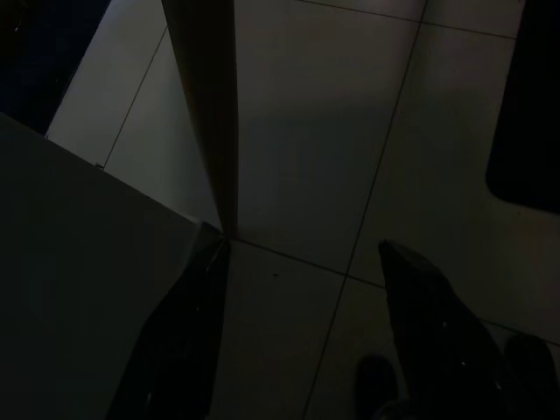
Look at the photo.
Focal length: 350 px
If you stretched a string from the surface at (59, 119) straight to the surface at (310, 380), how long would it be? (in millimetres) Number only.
862
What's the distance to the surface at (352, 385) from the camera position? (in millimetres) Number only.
630
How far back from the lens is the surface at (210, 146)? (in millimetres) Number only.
390
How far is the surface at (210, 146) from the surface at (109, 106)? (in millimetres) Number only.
619
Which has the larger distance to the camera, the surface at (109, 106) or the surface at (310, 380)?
surface at (109, 106)
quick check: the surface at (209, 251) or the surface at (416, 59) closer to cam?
surface at (209, 251)
